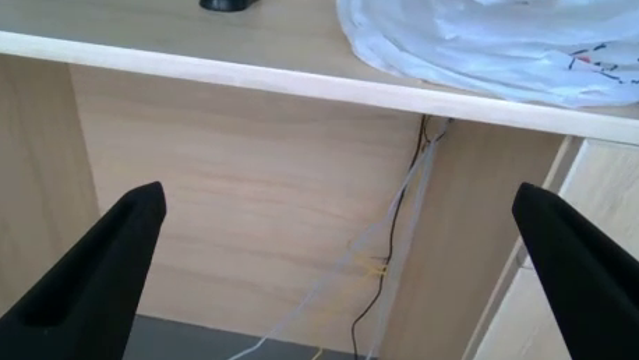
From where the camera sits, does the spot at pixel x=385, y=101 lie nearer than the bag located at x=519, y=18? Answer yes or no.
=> No.
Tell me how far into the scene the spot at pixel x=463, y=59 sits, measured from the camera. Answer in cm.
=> About 32.6 centimeters from the camera.
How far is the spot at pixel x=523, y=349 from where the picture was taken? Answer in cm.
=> Roughly 46.5 centimeters from the viewpoint.
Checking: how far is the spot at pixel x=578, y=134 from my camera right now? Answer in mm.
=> I'd estimate 343 millimeters.
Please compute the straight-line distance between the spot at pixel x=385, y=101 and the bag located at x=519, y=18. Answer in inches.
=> About 4.0 inches.
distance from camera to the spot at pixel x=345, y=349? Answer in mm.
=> About 1166 millimeters.
